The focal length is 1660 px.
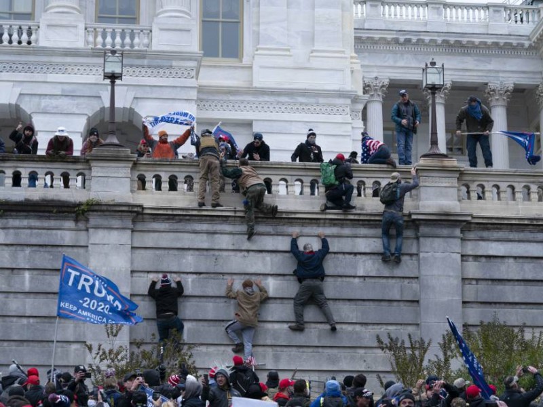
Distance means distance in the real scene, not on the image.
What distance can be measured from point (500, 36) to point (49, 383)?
155ft

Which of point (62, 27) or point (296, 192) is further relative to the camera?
point (62, 27)

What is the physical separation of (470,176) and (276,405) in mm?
14672

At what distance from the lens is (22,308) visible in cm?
3675

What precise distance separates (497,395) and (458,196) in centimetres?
737

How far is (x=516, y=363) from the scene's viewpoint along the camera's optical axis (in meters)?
34.2

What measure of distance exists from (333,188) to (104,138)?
1317 cm

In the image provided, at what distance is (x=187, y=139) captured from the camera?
43.6 m

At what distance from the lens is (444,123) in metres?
70.4

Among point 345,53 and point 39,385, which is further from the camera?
point 345,53

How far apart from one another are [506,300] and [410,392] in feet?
37.5

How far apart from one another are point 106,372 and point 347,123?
2122 centimetres

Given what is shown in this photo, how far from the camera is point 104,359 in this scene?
34469 mm

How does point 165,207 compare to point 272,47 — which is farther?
point 272,47

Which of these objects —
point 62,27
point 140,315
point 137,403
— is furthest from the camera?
point 62,27

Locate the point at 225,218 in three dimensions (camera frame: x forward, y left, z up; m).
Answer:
(37.91, 1.06, -0.33)

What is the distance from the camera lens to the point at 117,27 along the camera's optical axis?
48688 mm

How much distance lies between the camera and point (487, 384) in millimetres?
29359

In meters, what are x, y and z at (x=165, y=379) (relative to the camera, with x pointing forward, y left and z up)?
(34.19, 2.18, -3.64)

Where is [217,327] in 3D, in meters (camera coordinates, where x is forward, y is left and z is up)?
(37.19, 1.21, -2.78)

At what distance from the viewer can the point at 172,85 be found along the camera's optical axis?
48219 mm

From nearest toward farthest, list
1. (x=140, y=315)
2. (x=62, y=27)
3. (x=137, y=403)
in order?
(x=137, y=403)
(x=140, y=315)
(x=62, y=27)

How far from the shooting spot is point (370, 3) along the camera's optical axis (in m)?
72.1
